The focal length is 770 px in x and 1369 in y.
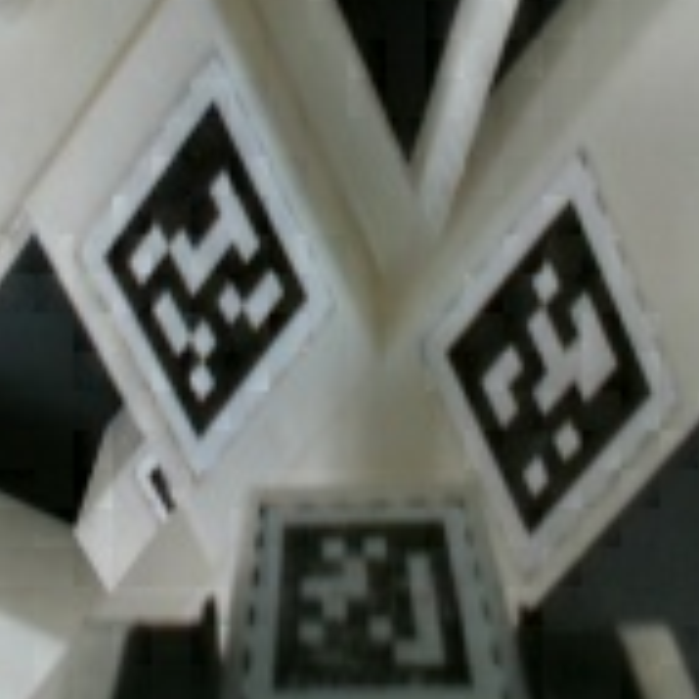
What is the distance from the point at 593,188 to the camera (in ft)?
0.36

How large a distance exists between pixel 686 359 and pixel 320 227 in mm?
54

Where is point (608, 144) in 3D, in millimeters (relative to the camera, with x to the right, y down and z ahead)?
(36, -16, 108)

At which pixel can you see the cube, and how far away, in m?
[364,598], 0.083 m

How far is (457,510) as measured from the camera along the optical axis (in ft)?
0.30

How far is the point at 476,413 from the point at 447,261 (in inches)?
0.52

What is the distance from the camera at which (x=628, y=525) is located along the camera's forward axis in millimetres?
225

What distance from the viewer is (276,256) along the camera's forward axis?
10.4 centimetres

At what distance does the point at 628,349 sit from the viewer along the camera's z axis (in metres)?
0.11

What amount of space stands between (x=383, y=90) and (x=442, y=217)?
0.280 ft

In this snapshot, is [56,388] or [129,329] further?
[56,388]

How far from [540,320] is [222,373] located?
4.6 centimetres

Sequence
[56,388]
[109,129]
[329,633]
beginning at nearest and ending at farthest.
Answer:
[329,633]
[109,129]
[56,388]

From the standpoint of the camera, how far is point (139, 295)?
105 mm

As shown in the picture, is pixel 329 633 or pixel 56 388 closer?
pixel 329 633

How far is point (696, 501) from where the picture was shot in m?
0.22

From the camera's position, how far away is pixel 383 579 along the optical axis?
0.279ft

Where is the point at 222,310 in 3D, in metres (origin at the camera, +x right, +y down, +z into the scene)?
(-0.018, -0.003, 0.106)
